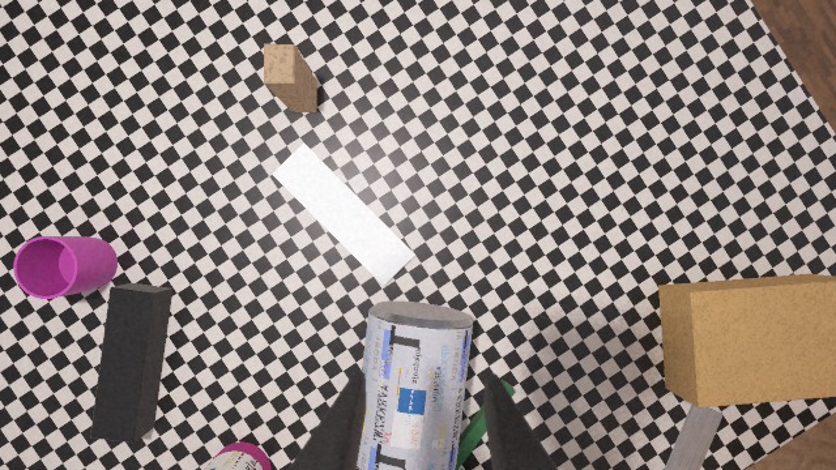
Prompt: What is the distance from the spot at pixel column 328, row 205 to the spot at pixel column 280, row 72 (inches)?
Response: 4.2 inches

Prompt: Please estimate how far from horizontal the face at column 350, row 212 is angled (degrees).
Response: 0°

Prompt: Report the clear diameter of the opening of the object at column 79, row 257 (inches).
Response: 1.5 inches

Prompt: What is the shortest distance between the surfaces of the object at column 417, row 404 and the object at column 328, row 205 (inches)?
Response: 0.6 inches

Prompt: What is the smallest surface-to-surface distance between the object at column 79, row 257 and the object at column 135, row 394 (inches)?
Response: 0.6 inches

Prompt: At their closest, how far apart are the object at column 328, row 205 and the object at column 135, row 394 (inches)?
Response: 4.6 inches

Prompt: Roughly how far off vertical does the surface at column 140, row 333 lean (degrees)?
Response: 88°

